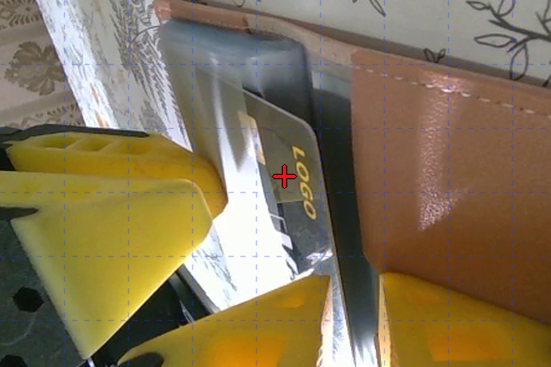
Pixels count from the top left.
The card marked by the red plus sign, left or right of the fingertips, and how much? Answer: Left: 15 mm.
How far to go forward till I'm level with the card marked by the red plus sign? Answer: 18 mm.
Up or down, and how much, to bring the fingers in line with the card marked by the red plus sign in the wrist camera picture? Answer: Up: 16 mm.
